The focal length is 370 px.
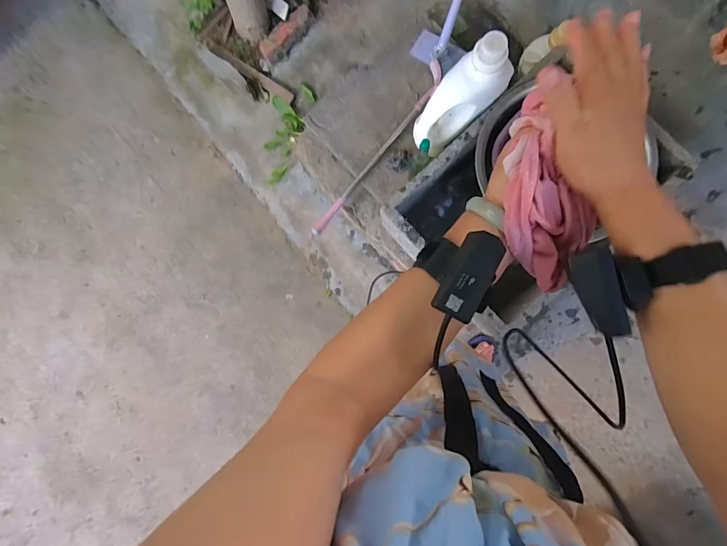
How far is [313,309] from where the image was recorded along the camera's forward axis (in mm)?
1467

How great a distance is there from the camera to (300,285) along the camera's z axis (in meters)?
1.479

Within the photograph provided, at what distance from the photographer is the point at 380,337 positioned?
0.314m

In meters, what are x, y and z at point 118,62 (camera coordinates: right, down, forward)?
(-0.999, -0.860, 1.522)

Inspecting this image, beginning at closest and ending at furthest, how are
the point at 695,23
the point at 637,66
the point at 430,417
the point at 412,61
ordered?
the point at 637,66
the point at 430,417
the point at 695,23
the point at 412,61

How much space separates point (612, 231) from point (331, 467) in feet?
0.916

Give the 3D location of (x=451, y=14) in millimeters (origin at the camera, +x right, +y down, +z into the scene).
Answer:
(240, -709, 1019)

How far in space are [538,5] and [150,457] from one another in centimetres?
209.1

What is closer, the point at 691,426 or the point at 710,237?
the point at 691,426

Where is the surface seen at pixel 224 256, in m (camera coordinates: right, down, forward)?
(-0.559, -0.066, 1.494)

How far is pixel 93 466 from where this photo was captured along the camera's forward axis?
1.536 m

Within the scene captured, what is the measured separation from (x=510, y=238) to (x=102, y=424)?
1814 mm

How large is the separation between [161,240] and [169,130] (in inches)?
18.06

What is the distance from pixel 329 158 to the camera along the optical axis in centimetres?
117.7

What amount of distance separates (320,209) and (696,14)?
1139 millimetres

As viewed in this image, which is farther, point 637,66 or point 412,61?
point 412,61

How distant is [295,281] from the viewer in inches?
58.28

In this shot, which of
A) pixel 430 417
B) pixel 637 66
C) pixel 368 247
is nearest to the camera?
pixel 637 66

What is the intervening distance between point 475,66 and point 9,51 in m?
2.008

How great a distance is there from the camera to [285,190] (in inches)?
58.56

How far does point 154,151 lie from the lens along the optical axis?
60.97 inches

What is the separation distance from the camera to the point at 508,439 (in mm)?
384

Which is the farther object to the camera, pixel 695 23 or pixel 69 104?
pixel 69 104
